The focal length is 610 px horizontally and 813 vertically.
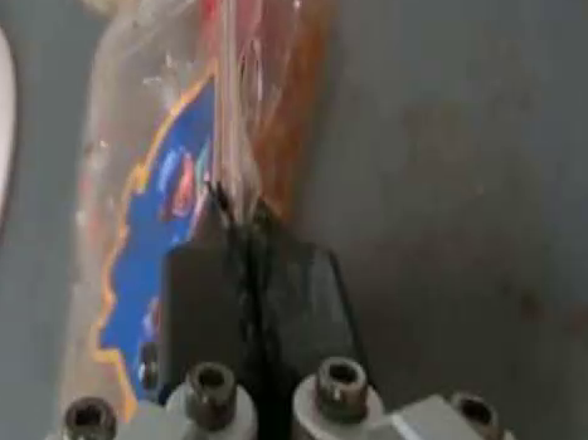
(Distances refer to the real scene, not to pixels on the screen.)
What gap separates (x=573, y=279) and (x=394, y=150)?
50 millimetres

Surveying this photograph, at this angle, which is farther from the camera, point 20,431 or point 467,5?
point 20,431

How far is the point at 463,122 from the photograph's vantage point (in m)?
0.164

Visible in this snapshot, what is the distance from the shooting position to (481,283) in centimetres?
15.2

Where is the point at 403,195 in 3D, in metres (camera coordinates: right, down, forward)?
(0.028, -0.005, 0.169)

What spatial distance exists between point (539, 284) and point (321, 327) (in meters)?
0.060

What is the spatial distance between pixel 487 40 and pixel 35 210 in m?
0.196

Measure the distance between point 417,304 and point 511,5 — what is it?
61 millimetres

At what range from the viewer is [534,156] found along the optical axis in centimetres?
15.3

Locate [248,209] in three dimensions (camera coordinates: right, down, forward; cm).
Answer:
(-1.0, -0.2, 13.6)

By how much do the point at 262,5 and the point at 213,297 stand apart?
2.66 inches

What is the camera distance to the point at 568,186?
0.485 ft

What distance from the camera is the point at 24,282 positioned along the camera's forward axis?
10.19 inches

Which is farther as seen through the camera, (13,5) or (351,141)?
(13,5)

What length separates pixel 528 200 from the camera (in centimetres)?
15.2

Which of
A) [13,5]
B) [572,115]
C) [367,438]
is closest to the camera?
[367,438]

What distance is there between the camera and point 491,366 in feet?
0.481

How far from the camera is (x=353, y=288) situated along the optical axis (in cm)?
17.0

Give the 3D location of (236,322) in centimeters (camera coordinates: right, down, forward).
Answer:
(-1.0, 1.4, 10.8)

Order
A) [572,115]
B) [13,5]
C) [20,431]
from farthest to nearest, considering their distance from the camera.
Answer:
[13,5] > [20,431] > [572,115]

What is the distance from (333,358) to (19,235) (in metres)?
0.215

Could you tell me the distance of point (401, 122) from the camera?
17.4cm
